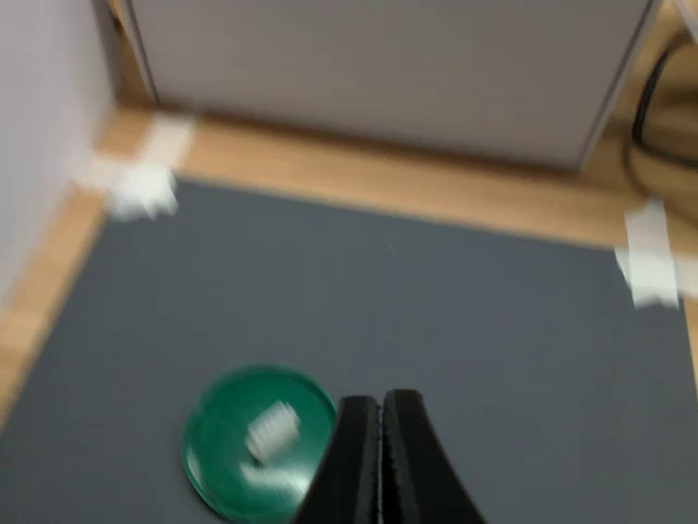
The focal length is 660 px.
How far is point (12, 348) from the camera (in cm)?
40.2
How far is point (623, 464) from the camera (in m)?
0.37
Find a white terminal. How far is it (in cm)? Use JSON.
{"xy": [272, 428], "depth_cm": 37.3}
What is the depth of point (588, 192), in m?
0.49
